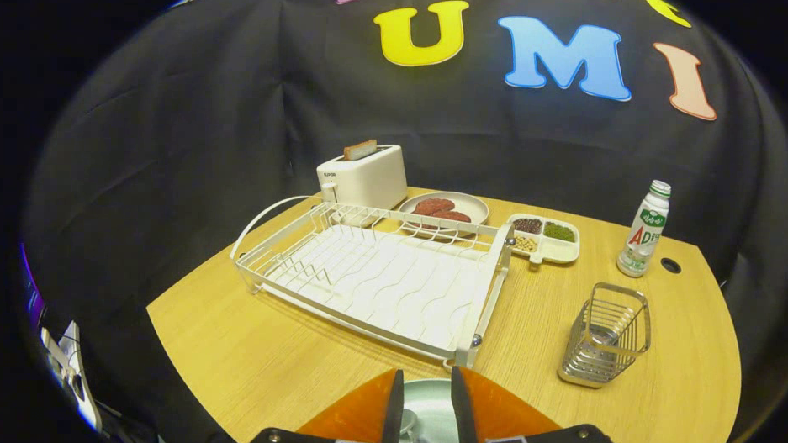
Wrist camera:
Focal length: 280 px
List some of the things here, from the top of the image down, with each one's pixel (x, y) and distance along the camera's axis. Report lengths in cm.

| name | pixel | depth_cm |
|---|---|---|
| bread slice | [358, 151] | 53.5 |
| white toaster | [378, 179] | 54.7 |
| brown meat patty | [428, 206] | 62.3 |
| white plate | [478, 212] | 60.8 |
| white green bottle | [650, 218] | 33.8 |
| white divided tray | [556, 250] | 46.4 |
| white dish rack | [428, 287] | 40.4 |
| metal wire basket | [611, 329] | 28.7 |

